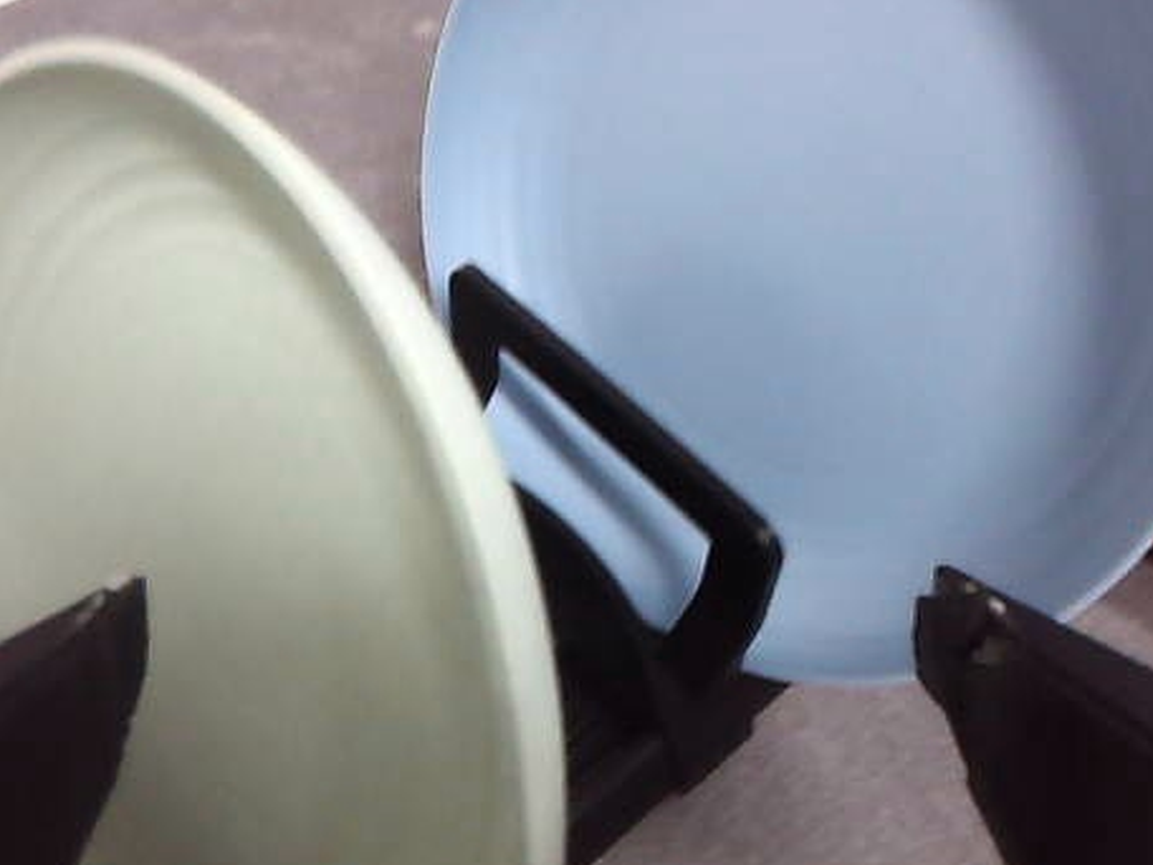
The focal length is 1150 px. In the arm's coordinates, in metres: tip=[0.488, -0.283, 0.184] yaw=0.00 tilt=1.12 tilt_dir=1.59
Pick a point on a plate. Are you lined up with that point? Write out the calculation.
Plate: pixel (850, 117)
Going straight down, the gripper lands at: (548, 654)
Error right in the image ≈ 0.065 m
Error up in the image ≈ 0.149 m
Image right, in the arm's axes = (cos(yaw), sin(yaw)) = (cos(0.00), sin(0.00)) = (1.000, 0.000)
Image up, in the arm's axes = (-sin(yaw), cos(yaw)) = (0.000, 1.000)
Move = error right × image right + error up × image up = 0.065 × (1.000, 0.000) + 0.149 × (0.000, 1.000) = (0.065, 0.149) m
Target = tip + move = (0.488, -0.283) + (0.065, 0.149) = (0.553, -0.134) m
Length of the move = √(0.065² + 0.149²) = 0.163 m
Lined up (within 0.02 m)? 0.163 ≥ 0.02, so no
